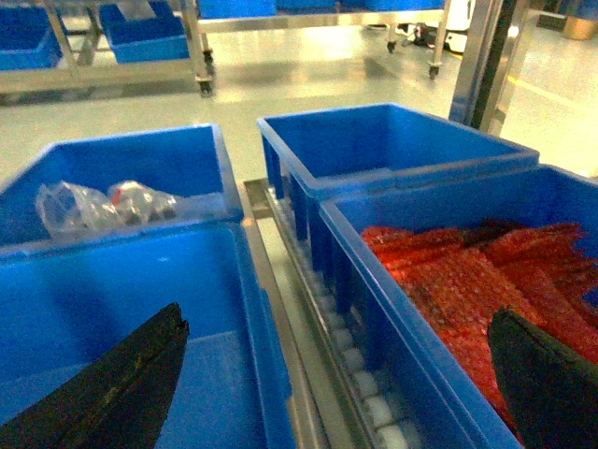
Please report how much more distance separates the camera from the rollers at (x=369, y=394) than from the crate at (x=383, y=301). Answer in mm. Answer in JSON. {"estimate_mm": 89}
Is the spot at pixel (x=123, y=249) more distant from the camera than 200 mm? Answer in JSON. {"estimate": true}
how far is the rollers at (x=369, y=394) from the crate at (x=383, y=301) in real life
Answer in mm. Answer in JSON. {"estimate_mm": 145}
Measure the straight-line distance from the spot at pixel (x=298, y=227) to the spot at pixel (x=369, y=266). Answer in mm. Answer in JSON. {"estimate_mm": 306}
